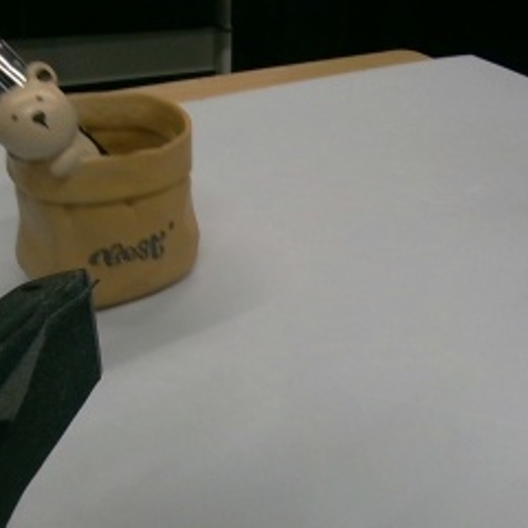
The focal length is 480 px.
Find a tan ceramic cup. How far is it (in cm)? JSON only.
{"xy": [106, 218], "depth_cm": 19.5}
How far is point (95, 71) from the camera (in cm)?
160.2
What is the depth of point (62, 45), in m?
1.499
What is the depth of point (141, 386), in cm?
19.5
